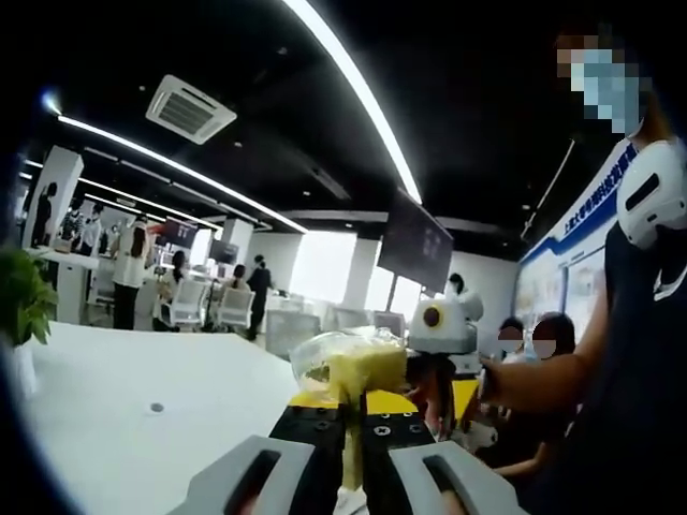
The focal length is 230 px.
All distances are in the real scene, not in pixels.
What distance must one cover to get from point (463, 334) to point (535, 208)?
2.999 m

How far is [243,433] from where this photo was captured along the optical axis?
1.270ft

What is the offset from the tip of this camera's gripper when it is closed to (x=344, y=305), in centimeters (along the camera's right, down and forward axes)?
(-21.7, 47.6, 441.6)

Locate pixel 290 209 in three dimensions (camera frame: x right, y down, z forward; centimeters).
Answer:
(-129.9, -139.2, 430.4)

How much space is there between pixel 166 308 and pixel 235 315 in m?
0.959

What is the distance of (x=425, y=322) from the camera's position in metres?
0.265

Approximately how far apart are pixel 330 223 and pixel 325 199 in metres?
0.996

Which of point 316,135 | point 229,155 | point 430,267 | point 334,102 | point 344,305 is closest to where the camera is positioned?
point 430,267

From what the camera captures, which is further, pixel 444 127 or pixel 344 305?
pixel 344 305

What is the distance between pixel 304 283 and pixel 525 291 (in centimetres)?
425.7

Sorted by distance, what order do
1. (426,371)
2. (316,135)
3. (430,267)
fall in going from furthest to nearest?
(316,135) → (430,267) → (426,371)

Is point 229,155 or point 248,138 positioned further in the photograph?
point 229,155

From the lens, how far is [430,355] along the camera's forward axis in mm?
254

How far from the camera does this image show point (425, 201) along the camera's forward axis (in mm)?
3038

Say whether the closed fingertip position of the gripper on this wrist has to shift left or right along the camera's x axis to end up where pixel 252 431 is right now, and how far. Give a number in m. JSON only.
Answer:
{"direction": "left", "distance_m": 0.240}

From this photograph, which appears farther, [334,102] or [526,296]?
[526,296]

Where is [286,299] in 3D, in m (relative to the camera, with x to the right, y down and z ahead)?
(-1.161, 0.352, 3.709)

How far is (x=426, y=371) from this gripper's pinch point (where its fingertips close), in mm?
159

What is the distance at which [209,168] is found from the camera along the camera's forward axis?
9.444 ft

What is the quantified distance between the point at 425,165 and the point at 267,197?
3.035m

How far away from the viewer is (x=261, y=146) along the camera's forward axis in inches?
91.97

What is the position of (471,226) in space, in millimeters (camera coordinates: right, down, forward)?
(1713, -764, 2969)

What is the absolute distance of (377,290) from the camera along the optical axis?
4.369 meters

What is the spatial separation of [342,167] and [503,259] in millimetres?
3114

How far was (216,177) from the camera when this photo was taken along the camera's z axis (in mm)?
3158

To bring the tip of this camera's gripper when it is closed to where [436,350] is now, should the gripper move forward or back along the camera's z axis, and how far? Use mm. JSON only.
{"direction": "forward", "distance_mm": 128}

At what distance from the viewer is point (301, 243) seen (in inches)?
201.01
